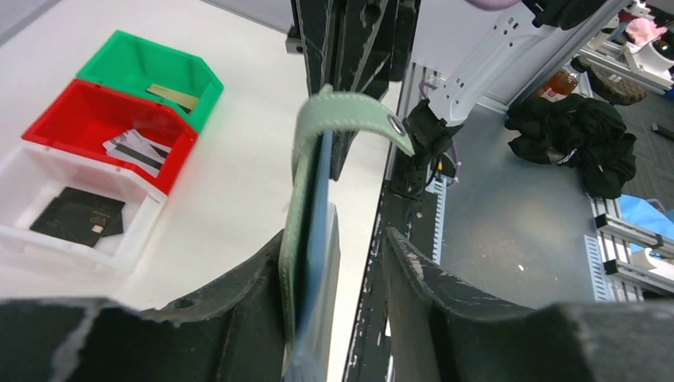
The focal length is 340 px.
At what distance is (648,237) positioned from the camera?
764 mm

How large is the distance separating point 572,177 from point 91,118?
1007mm

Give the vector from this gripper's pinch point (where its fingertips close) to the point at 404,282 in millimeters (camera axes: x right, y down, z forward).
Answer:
(21, 9, -42)

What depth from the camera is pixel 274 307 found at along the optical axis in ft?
0.358

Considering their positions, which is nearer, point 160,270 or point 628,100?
point 160,270

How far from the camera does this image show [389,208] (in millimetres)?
638

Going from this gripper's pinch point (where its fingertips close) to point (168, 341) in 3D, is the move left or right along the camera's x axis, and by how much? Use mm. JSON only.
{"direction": "left", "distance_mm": 22}

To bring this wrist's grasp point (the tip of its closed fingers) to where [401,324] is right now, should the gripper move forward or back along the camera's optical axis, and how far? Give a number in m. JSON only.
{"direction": "back", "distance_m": 0.040}

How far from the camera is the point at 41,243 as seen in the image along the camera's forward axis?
1.275 ft

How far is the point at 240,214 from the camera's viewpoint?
55.0 cm

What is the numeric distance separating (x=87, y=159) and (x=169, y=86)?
235mm

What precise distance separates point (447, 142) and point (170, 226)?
46.5cm

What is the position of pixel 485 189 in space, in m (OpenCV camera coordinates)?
(0.302, -0.005, 0.726)

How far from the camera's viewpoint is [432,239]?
24.75 inches

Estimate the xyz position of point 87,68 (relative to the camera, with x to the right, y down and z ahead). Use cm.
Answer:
(-38.2, -18.5, 51.0)

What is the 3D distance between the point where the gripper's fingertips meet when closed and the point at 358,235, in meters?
0.449

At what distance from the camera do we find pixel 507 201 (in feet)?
2.392

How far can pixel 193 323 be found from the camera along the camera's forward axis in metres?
0.052

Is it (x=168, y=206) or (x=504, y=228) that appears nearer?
(x=168, y=206)

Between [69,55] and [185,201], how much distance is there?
1.183ft

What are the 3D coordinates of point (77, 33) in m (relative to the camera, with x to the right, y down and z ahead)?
(-0.495, -0.296, 0.636)

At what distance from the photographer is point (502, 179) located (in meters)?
0.758

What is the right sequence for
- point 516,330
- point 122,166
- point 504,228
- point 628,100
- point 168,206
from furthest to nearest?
point 628,100, point 504,228, point 168,206, point 122,166, point 516,330

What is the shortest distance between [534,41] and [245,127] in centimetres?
47.8

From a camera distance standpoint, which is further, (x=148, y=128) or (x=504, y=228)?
(x=504, y=228)

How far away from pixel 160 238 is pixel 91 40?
42.8 cm

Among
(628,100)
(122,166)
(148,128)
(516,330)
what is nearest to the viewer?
(516,330)
